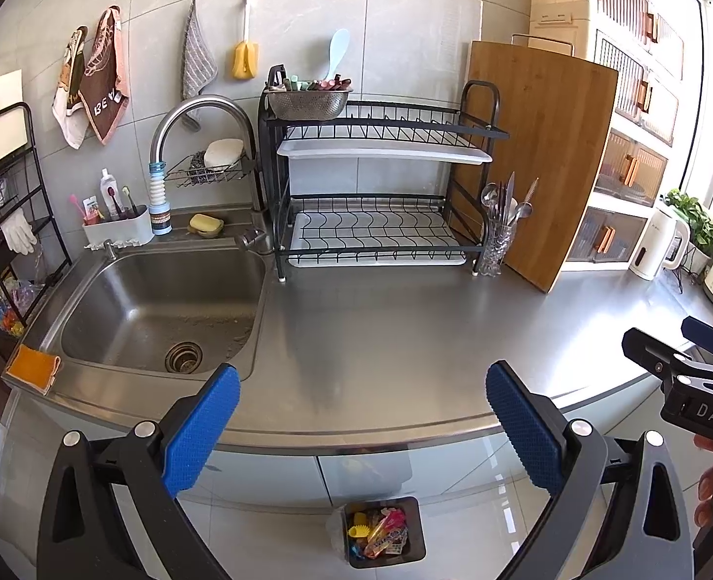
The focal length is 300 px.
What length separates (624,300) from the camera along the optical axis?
56.6cm

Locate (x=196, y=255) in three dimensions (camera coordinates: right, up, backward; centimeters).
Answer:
(-41.2, 8.5, -70.1)

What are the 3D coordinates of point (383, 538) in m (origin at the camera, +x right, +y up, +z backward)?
(0.069, -0.692, -0.630)

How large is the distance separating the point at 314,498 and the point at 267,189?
2.583 feet

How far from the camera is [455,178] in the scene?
26.94 inches

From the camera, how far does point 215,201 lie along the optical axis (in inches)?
28.78

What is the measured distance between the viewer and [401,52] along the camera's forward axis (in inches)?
20.38

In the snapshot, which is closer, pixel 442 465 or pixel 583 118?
pixel 583 118

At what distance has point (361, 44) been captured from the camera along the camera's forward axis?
50.1 centimetres

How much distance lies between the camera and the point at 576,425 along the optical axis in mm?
62

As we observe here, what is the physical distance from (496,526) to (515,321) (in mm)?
890

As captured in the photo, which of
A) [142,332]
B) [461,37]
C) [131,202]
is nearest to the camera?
[461,37]

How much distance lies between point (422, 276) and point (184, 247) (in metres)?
0.593

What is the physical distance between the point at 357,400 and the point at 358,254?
293 millimetres

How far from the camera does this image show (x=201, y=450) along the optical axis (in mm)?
78

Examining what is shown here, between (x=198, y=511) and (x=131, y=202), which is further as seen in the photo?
(x=198, y=511)

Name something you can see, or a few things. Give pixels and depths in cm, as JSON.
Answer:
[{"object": "sink", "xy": [133, 307], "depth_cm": 74.2}, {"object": "steel counter", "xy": [414, 337], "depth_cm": 48.5}, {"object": "metal colander", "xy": [309, 102], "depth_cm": 33.1}]

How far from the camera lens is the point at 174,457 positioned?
0.064 meters
